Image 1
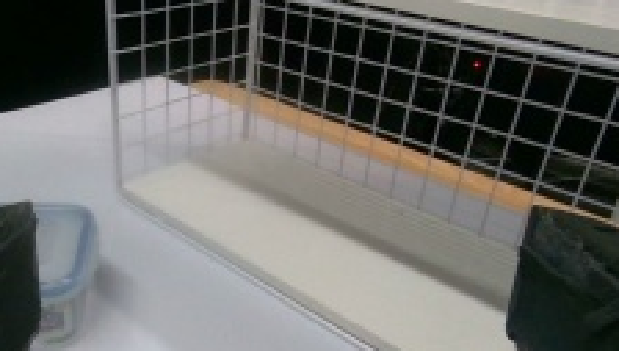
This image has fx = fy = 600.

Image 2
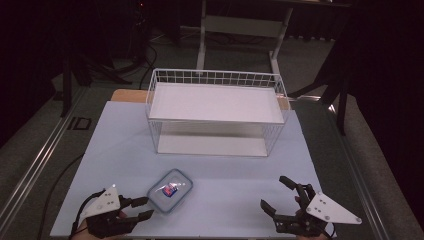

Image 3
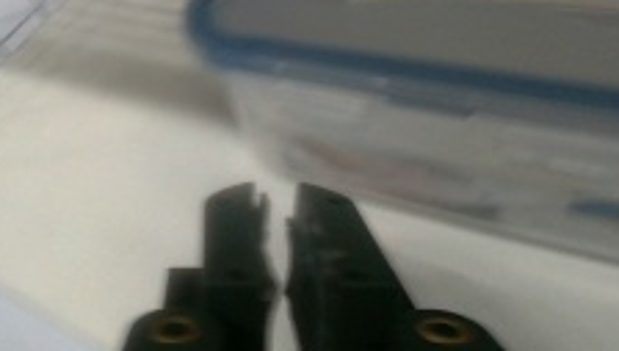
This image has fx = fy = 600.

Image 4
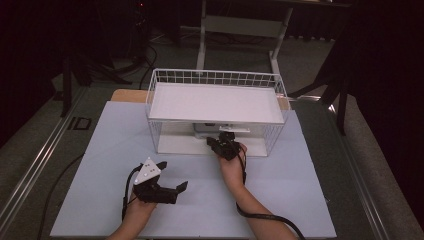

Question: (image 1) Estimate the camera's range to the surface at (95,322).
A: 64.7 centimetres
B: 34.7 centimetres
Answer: B

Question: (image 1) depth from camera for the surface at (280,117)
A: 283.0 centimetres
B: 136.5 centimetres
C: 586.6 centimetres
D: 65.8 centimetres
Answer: D

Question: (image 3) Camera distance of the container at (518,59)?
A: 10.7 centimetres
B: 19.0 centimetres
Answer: A

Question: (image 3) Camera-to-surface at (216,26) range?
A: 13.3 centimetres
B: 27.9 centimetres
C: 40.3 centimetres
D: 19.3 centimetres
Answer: A

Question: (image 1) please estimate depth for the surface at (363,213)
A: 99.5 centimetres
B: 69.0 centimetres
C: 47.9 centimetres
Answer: C

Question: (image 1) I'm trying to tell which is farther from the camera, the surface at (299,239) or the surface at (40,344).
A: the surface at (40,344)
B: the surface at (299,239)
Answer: B

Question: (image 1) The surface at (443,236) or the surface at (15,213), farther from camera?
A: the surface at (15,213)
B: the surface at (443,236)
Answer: B

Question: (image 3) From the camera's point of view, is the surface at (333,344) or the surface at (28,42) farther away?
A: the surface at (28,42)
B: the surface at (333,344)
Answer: A

